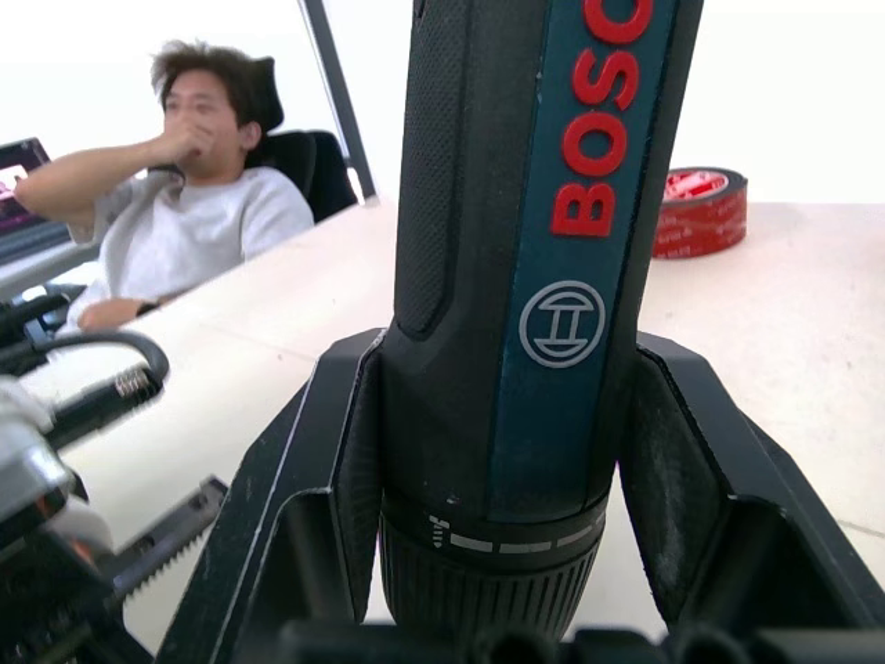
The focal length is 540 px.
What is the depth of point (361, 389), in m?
0.073
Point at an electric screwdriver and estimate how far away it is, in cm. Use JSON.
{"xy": [542, 103], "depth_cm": 5.9}
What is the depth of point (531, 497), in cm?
7.4
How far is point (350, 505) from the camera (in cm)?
6.5
